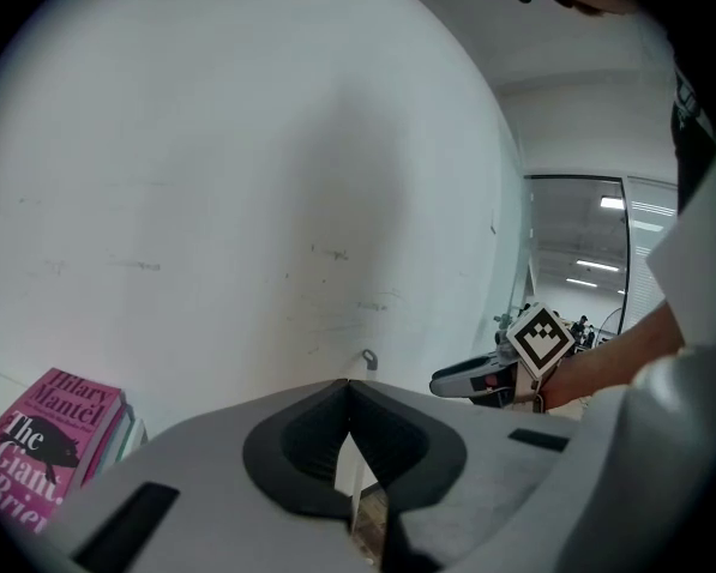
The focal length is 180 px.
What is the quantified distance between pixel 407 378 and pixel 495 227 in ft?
2.745

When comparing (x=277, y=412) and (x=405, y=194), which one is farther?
(x=405, y=194)

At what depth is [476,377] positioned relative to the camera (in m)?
0.199

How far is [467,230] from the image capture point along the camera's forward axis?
571 millimetres

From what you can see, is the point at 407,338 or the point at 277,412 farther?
the point at 407,338

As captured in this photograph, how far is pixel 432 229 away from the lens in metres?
0.447

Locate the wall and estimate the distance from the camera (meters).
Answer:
(266, 164), 0.211 meters

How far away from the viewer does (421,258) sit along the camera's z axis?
0.438 meters

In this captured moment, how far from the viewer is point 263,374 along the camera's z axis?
0.853 ft

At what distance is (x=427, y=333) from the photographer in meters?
0.523

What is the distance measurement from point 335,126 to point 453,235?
442 millimetres

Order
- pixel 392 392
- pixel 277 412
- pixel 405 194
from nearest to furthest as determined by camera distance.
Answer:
pixel 277 412, pixel 392 392, pixel 405 194

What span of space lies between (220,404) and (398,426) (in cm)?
32.3

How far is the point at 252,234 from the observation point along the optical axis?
0.221 m

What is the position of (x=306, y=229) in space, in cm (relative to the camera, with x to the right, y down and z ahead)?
(-7.8, -8.8, 26.4)

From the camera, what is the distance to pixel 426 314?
0.498m

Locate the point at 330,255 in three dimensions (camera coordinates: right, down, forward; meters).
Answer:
(-0.045, -0.051, 0.296)

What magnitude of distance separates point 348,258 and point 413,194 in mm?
226
